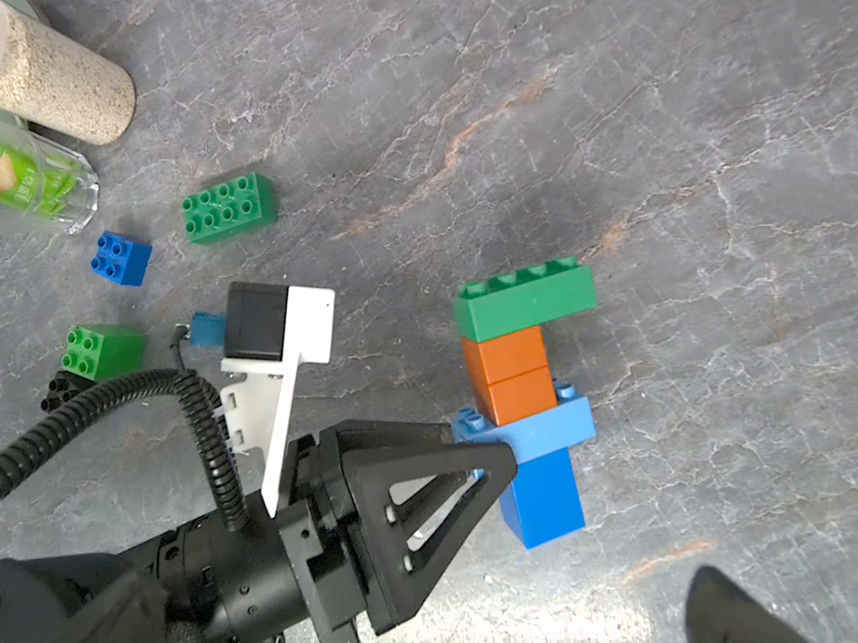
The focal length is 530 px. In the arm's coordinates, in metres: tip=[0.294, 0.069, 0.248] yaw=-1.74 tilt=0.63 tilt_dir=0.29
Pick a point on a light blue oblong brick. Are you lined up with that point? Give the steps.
Light blue oblong brick: pixel (557, 431)
Where the gripper would land if it went straight down: (552, 419)
Gap right in the picture ≈ 0.009 m
Gap up in the picture ≈ 0.003 m
Picture right, in the arm's axes = (cos(yaw), sin(yaw)) = (cos(-1.74), sin(-1.74)) = (-0.168, -0.986)
Picture up, in the arm's axes = (-sin(yaw), cos(yaw)) = (0.986, -0.168)
Move = gap right × picture right + gap up × picture up = 0.009 × (-0.168, -0.986) + 0.003 × (0.986, -0.168) = (0.001, -0.009) m
Target = tip + move = (0.294, 0.069) + (0.001, -0.009) = (0.295, 0.060) m
Distance to move = √(0.001² + (-0.009)²) = 0.009 m
Lined up (within 0.02 m)? 0.009 < 0.02, so yes
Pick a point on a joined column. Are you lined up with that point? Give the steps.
Joined column: pixel (526, 393)
Where the gripper would land if it went straight down: (552, 419)
Gap right in the picture ≈ -0.005 m
Gap up in the picture ≈ 0.021 m
Picture right, in the arm's axes = (cos(yaw), sin(yaw)) = (cos(-1.74), sin(-1.74)) = (-0.168, -0.986)
Picture up, in the arm's axes = (-sin(yaw), cos(yaw)) = (0.986, -0.168)
Move = gap right × picture right + gap up × picture up = -0.005 × (-0.168, -0.986) + 0.021 × (0.986, -0.168) = (0.022, 0.001) m
Target = tip + move = (0.294, 0.069) + (0.022, 0.001) = (0.316, 0.070) m
Distance to move = √(0.022² + 0.001²) = 0.022 m
Lined up (within 0.02 m)? 0.022 ≥ 0.02, so no
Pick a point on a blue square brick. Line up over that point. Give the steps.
Blue square brick: pixel (548, 499)
Where the gripper would land if it went straight down: (552, 419)
Gap right in the picture ≈ 0.003 m
Gap up in the picture ≈ -0.029 m
Picture right, in the arm's axes = (cos(yaw), sin(yaw)) = (cos(-1.74), sin(-1.74)) = (-0.168, -0.986)
Picture up, in the arm's axes = (-sin(yaw), cos(yaw)) = (0.986, -0.168)
Move = gap right × picture right + gap up × picture up = 0.003 × (-0.168, -0.986) + (-0.029) × (0.986, -0.168) = (-0.029, 0.002) m
Target = tip + move = (0.294, 0.069) + (-0.029, 0.002) = (0.265, 0.071) m
Distance to move = √((-0.029)² + 0.002²) = 0.029 m
Lined up to begin with (within 0.02 m)? 0.029 ≥ 0.02, so no
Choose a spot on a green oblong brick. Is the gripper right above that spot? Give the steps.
Green oblong brick: pixel (526, 307)
Where the gripper would land if it went straight down: (552, 419)
Gap right in the picture ≈ -0.004 m
Gap up in the picture ≈ 0.058 m
Picture right, in the arm's axes = (cos(yaw), sin(yaw)) = (cos(-1.74), sin(-1.74)) = (-0.168, -0.986)
Picture up, in the arm's axes = (-sin(yaw), cos(yaw)) = (0.986, -0.168)
Move = gap right × picture right + gap up × picture up = -0.004 × (-0.168, -0.986) + 0.058 × (0.986, -0.168) = (0.058, -0.006) m
Target = tip + move = (0.294, 0.069) + (0.058, -0.006) = (0.352, 0.063) m
Distance to move = √(0.058² + (-0.006)²) = 0.058 m
Lined up (within 0.02 m)? 0.058 ≥ 0.02, so no
